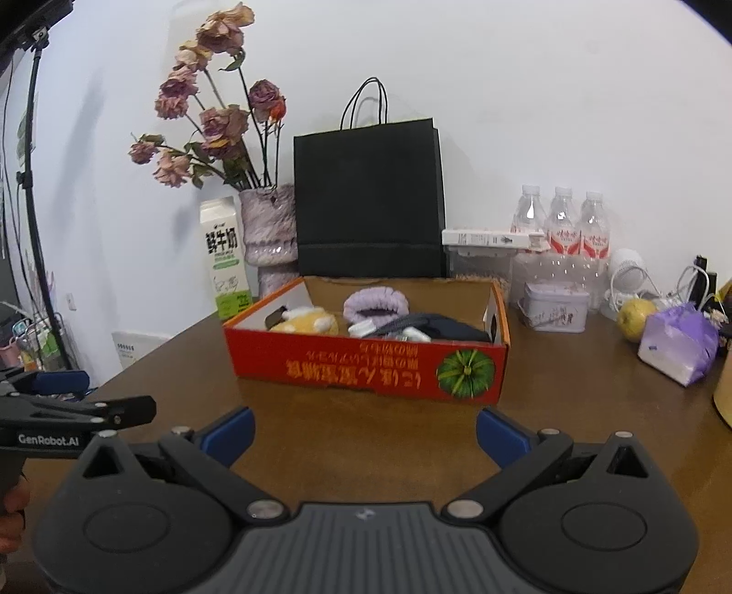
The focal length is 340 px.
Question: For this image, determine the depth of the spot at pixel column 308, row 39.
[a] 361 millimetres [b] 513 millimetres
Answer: b

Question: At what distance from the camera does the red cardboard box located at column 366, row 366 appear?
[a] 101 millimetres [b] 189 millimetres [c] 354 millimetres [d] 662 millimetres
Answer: c

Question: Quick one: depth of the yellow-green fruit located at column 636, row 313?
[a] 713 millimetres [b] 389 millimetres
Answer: b

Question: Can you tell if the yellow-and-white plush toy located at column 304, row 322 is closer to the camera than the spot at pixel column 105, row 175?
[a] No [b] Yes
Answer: b

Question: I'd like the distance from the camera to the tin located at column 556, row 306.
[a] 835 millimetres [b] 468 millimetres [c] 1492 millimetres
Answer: b

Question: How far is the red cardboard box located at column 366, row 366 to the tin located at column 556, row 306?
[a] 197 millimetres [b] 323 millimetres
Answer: b

